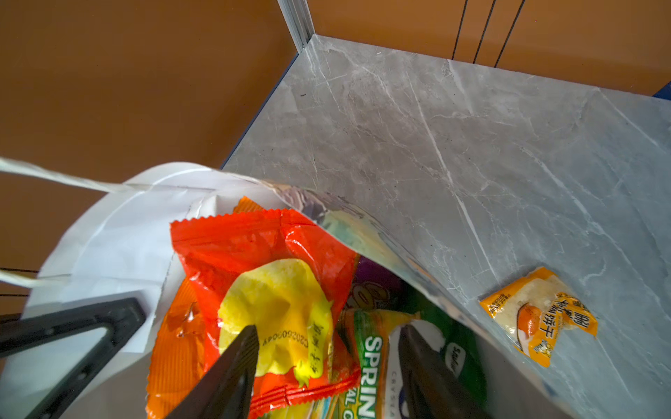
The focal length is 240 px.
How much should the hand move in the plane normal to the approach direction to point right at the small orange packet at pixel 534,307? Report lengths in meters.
0.222m right, 0.119m down.
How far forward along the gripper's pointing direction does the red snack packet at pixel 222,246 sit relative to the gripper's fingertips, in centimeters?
2.7cm.
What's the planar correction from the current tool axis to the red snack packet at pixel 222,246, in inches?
2.0in left, 0.9in up.
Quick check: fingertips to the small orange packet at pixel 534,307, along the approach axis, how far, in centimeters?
12.0cm.
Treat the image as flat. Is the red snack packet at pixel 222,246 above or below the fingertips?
Above.
